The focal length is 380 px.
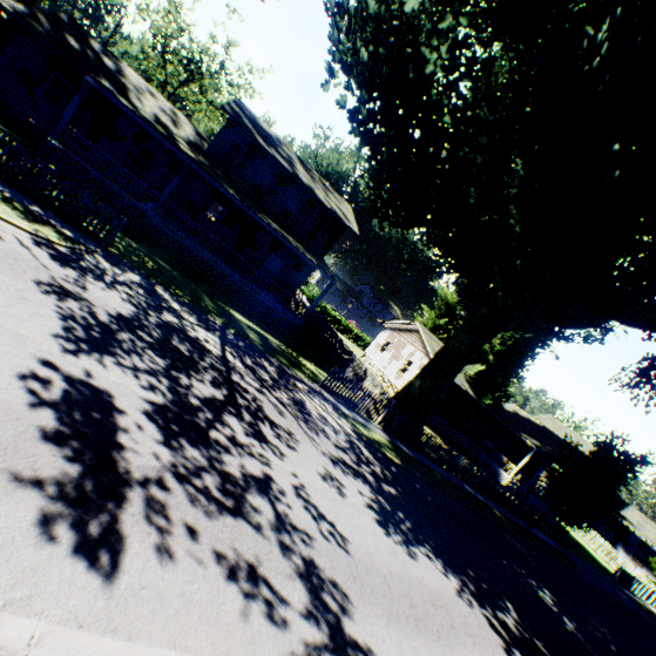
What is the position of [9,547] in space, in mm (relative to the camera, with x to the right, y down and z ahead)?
(-3103, 2145, 3613)

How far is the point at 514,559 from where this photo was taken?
51.3 feet

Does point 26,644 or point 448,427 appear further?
point 448,427

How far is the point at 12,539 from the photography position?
3687mm

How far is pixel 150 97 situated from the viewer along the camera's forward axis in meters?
24.4

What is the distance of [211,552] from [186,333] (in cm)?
760

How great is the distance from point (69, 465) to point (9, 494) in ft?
2.72

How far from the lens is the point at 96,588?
151 inches

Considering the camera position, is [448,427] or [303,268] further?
[448,427]

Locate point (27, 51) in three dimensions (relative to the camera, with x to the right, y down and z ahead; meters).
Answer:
(-15.67, -14.40, 19.96)

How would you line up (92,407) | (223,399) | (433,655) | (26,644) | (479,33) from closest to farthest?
(26,644), (92,407), (433,655), (223,399), (479,33)

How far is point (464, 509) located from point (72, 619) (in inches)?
665

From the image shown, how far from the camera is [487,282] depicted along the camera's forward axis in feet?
79.4

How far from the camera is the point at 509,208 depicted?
15446 millimetres

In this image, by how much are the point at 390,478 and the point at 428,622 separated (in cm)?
604

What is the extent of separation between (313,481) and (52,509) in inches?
234

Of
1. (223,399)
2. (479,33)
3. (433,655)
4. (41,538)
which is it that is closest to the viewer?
(41,538)

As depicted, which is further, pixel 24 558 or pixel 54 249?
pixel 54 249

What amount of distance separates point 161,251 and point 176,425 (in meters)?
14.1

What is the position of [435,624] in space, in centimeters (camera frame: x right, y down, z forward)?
(219, 604, 747)

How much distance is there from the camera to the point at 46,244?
1020 centimetres

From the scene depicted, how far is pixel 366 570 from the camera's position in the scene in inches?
293

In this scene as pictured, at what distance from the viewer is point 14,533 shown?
3746 mm
